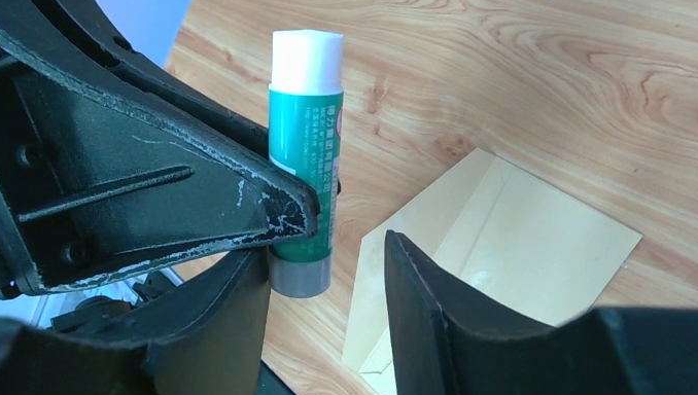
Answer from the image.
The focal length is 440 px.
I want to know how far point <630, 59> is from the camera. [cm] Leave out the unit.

31.4

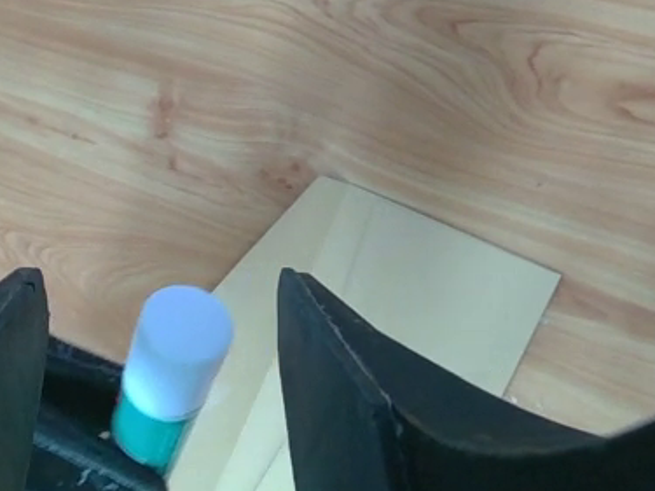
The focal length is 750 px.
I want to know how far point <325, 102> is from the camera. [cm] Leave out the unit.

41.8

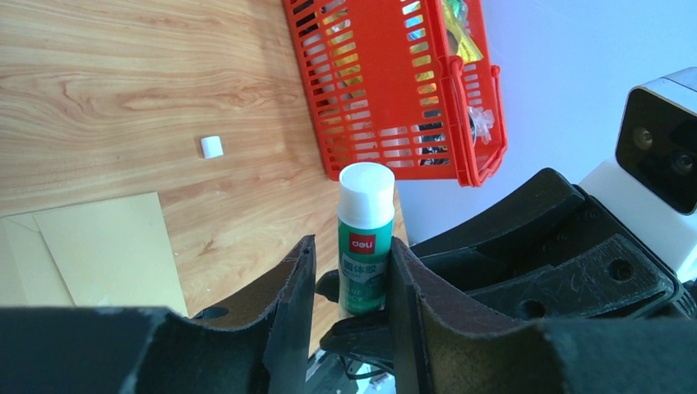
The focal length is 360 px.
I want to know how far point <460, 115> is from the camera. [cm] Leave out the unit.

42.0

